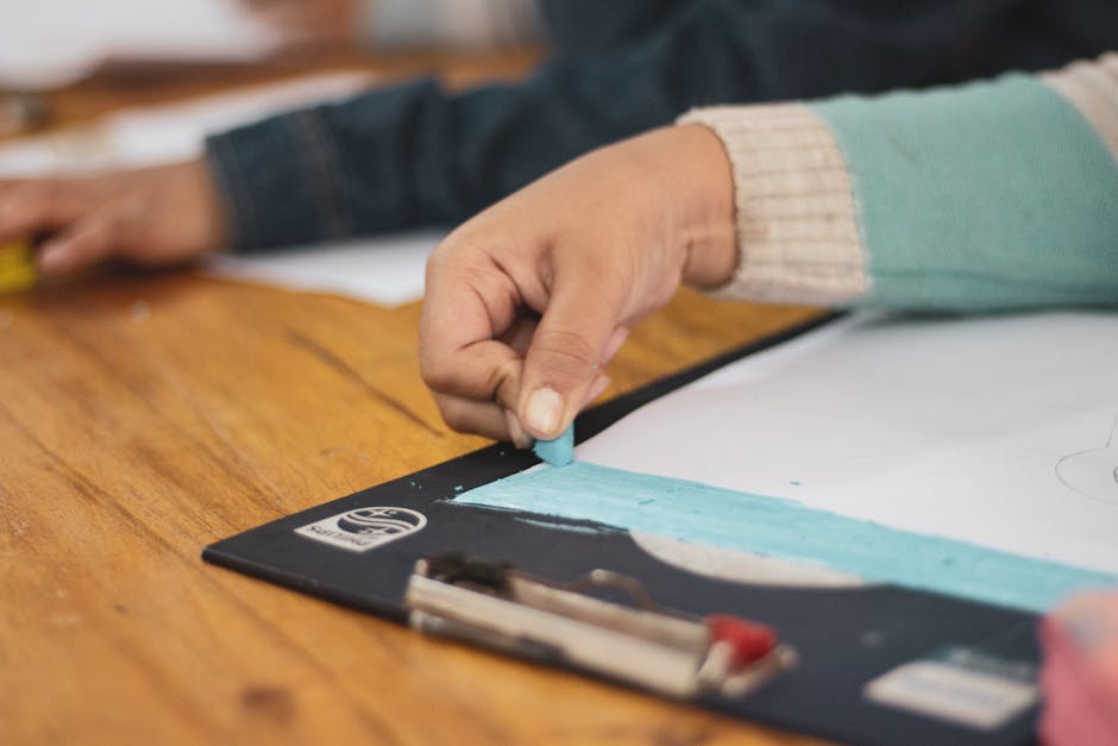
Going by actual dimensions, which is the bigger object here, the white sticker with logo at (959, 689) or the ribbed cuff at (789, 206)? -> the ribbed cuff
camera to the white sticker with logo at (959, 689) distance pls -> 20.1 inches
